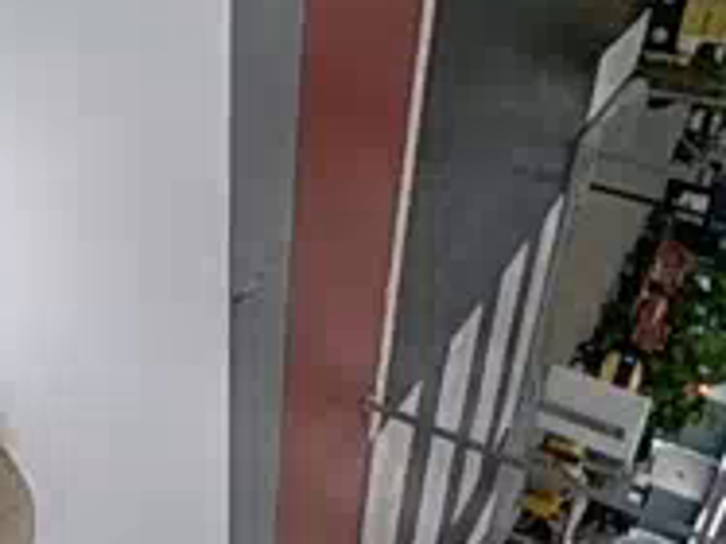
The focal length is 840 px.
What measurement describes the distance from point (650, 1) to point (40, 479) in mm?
8411

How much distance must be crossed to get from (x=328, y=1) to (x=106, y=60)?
6.683 feet

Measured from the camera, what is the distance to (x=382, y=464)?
4.231 metres

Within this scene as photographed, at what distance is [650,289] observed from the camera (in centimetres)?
1246.6

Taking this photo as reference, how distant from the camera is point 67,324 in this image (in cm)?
41.4

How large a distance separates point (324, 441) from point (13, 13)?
311.7cm

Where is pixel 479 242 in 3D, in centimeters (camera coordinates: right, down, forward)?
(62.8, -16.3, 477.1)

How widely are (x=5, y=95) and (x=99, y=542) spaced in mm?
288

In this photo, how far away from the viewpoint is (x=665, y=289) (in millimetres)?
12557

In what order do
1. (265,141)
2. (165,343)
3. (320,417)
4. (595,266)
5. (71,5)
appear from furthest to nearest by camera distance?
(595,266)
(320,417)
(265,141)
(165,343)
(71,5)

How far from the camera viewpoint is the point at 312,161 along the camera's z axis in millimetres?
2503

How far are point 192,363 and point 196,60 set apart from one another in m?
0.196

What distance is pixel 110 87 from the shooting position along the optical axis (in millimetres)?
390

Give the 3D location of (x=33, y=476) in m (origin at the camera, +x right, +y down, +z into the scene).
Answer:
(-0.173, 0.107, 0.425)

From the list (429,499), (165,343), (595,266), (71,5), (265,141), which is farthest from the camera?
(595,266)

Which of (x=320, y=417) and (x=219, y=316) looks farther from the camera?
(x=320, y=417)

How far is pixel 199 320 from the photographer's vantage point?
1.733 feet

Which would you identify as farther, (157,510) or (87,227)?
(157,510)

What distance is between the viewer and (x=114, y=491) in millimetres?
498

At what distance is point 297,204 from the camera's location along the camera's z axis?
2496 millimetres

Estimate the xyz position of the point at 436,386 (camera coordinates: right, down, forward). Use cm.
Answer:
(39.4, 64.1, 478.6)

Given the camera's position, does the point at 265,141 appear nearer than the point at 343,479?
Yes

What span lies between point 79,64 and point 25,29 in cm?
3.7
